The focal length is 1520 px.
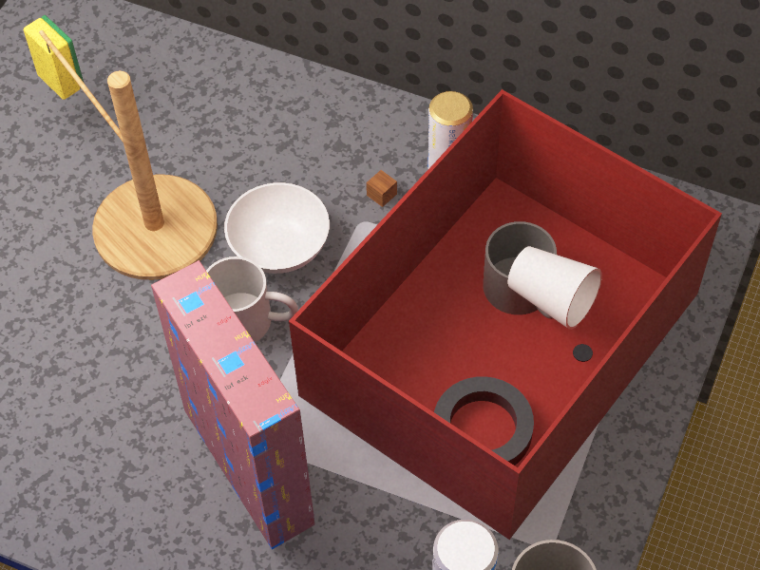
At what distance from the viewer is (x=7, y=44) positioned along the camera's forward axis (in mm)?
2080

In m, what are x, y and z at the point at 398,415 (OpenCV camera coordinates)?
(0.020, 0.140, 1.629)

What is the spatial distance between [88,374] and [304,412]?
10.33 inches

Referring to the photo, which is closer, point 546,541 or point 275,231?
point 546,541

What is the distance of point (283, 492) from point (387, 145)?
0.570 meters

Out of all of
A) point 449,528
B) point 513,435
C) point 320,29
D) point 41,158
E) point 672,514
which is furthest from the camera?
point 672,514

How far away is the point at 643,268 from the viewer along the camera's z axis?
1.864m

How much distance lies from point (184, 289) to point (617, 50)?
2.388 feet

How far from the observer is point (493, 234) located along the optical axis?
70.94 inches

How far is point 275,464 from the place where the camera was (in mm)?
1521

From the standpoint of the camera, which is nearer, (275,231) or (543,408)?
(543,408)

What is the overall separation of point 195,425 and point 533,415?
39.0 centimetres

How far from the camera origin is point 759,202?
6.860 feet

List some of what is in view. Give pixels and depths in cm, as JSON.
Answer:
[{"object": "box", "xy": [237, 404], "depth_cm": 146.5}, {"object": "bowl", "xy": [277, 227], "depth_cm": 190.5}]

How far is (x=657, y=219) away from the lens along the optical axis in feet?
5.845

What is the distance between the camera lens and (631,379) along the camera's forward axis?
177.9 centimetres

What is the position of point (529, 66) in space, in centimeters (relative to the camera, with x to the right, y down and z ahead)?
(20.2, -29.5, 205.9)

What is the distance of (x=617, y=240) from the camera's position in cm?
186.7
